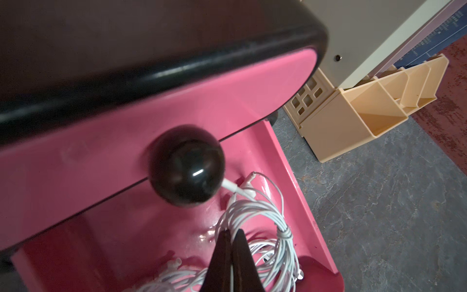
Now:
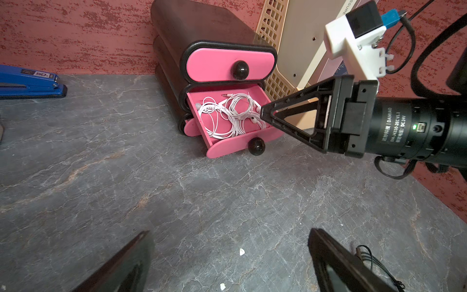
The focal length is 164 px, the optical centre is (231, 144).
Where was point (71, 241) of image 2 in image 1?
out of view
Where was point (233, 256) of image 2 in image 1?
out of view
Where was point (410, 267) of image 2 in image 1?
out of view
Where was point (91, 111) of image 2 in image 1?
out of view
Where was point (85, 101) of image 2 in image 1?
out of view
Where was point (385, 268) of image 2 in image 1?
out of view
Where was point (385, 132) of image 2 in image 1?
out of view
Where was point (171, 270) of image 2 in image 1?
out of view
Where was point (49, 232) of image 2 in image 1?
out of view
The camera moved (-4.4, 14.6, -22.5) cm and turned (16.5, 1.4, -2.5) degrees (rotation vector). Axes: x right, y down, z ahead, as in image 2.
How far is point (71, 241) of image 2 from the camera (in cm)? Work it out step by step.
Match in image 1: out of view, so can't triangulate
Depth by eye ≈ 20.7 cm
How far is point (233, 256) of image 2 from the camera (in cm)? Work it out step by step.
Match in image 1: out of view, so can't triangulate
Depth by eye ≈ 24.4 cm
